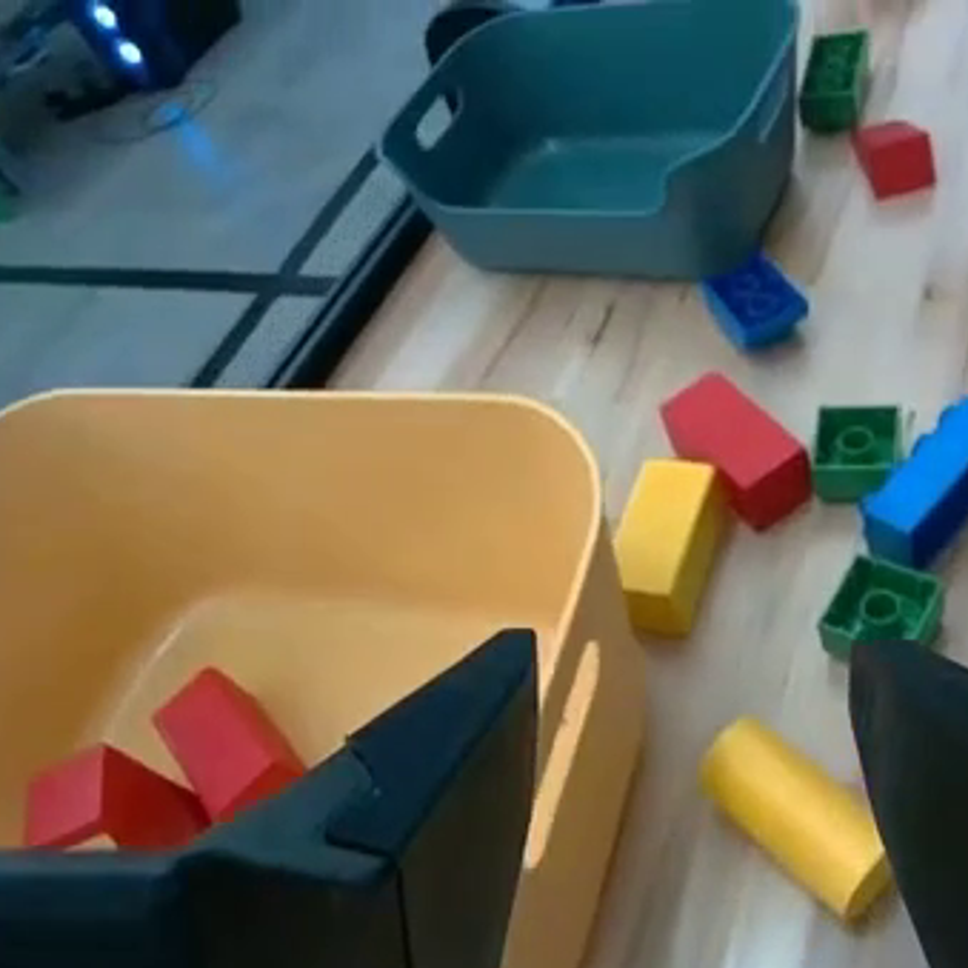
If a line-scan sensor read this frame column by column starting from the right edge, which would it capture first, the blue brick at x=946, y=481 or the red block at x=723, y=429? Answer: the blue brick
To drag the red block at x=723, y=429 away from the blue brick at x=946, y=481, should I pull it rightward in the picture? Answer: no
